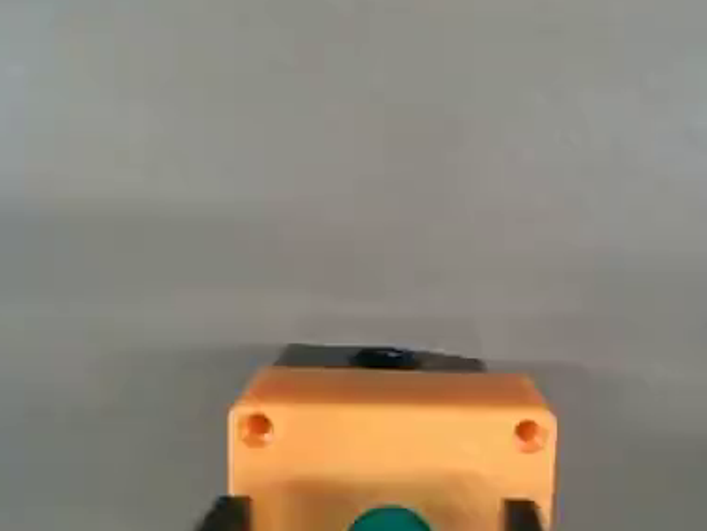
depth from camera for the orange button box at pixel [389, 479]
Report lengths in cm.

17 centimetres

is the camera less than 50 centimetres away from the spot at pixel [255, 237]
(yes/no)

yes

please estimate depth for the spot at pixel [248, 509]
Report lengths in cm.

14 centimetres

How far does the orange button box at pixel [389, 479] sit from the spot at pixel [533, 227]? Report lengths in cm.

11 centimetres

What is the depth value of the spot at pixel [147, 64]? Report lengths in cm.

25 centimetres

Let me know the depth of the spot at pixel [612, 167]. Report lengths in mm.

239 millimetres

